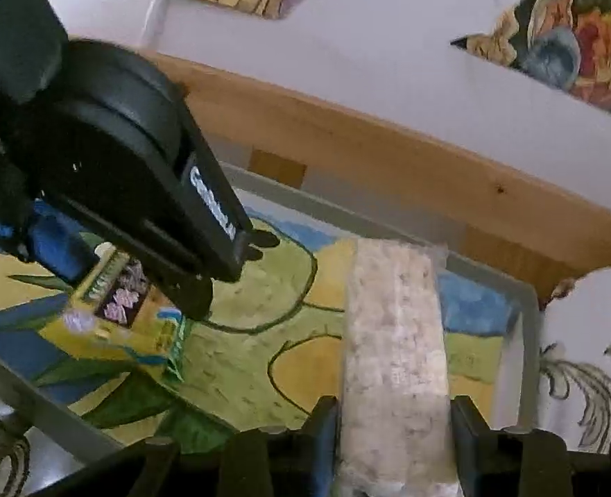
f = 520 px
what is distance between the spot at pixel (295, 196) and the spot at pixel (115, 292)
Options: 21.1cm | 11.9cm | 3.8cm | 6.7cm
21.1cm
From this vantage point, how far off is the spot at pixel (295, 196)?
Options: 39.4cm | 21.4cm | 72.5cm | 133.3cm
39.4cm
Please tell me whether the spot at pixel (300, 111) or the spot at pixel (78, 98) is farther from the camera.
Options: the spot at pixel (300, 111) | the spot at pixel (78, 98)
the spot at pixel (300, 111)
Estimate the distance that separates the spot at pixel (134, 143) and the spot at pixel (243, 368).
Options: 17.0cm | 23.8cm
17.0cm
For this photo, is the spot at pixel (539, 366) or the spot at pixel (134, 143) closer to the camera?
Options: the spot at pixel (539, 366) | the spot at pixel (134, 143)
the spot at pixel (134, 143)
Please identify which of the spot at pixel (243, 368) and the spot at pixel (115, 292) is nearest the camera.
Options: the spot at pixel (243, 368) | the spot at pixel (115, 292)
the spot at pixel (115, 292)
